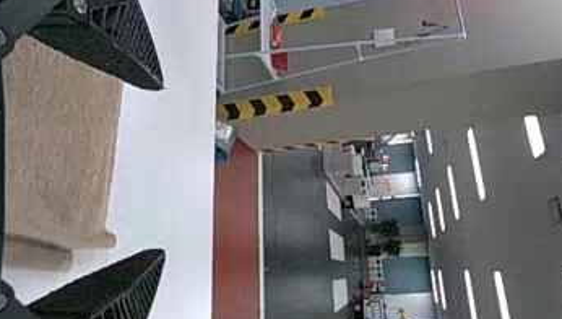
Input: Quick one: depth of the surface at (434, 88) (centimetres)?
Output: 212 cm.
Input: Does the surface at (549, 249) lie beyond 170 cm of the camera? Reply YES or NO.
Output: YES
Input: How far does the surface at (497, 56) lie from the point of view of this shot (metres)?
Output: Somewhere near 1.95 m.
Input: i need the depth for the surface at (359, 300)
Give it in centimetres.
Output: 1008 cm.
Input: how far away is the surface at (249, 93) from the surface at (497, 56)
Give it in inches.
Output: Estimated: 60 in.
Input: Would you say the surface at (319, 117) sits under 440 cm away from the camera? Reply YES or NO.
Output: YES
